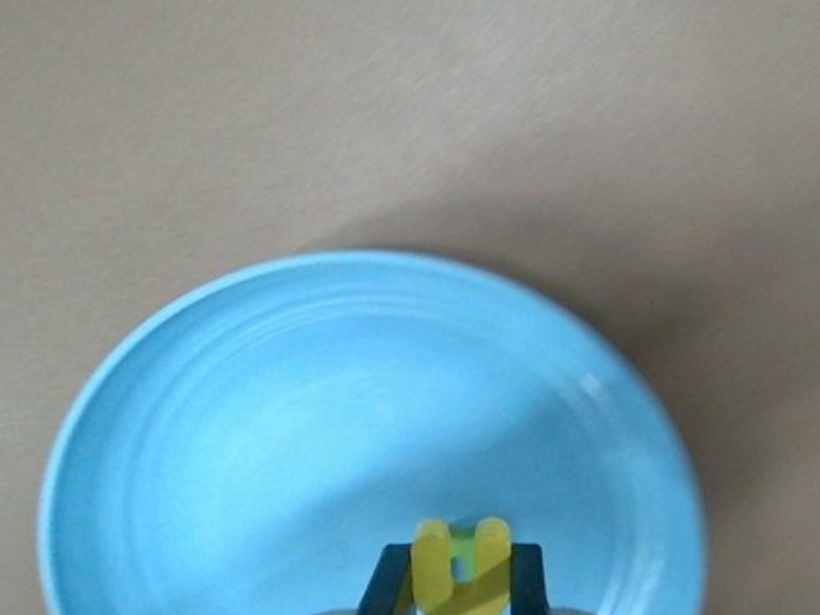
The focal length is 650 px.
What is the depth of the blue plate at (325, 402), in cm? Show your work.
Real span ≈ 18.2 cm
Opposite edges: (44, 485), (674, 435)
Span in the image = √((674 - 44)² + (485 - 435)²) = 632 px
Depth = focal length × real span / span in the image = 650 × 18.2 / 632 = 18.7 cm
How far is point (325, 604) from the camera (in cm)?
21.7
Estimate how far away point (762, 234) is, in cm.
19.6
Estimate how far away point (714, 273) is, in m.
0.198
